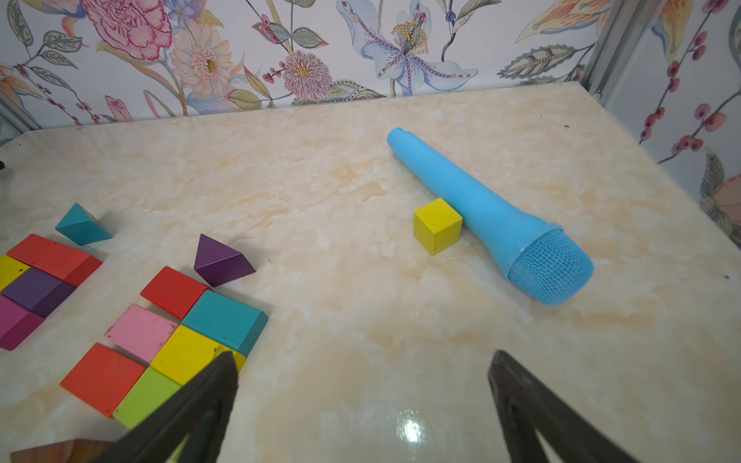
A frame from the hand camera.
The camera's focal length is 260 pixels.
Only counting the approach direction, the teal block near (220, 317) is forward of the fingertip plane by 9 centimetres.
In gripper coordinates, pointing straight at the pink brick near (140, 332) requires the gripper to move down.
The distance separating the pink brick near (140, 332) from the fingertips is 21 centimetres.
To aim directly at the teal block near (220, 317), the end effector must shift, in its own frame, down.
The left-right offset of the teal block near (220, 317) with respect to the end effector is 11 centimetres to the left.
